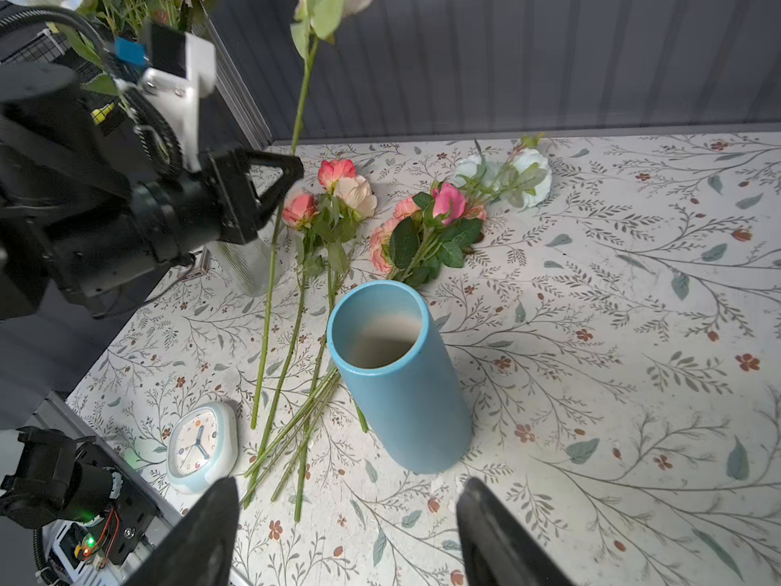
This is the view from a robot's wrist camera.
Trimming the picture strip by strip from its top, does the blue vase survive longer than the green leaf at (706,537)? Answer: no
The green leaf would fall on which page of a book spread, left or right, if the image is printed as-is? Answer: right
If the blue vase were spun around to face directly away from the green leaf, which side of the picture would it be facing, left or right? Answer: left
